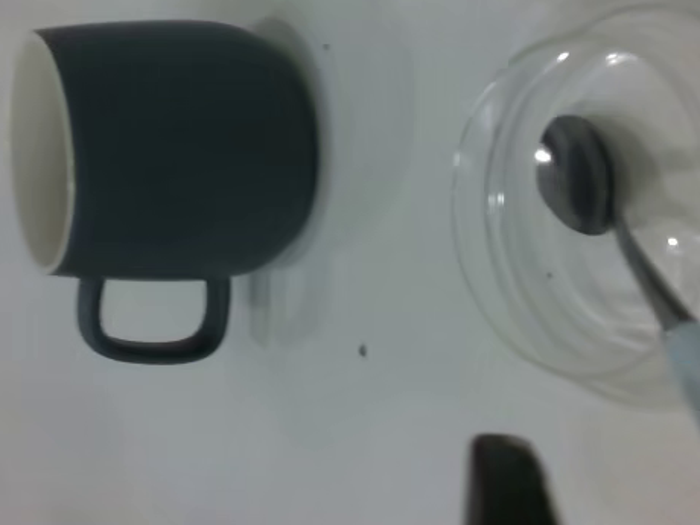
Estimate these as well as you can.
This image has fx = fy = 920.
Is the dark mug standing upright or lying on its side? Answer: Lying on its side
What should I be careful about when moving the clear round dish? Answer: It may be breakable, so grip it gently
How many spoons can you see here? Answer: One
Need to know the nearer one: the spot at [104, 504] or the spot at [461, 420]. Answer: The spot at [461, 420]
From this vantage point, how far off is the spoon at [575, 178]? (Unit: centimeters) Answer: 20.9 centimetres
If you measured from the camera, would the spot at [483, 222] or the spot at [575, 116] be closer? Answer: The spot at [575, 116]
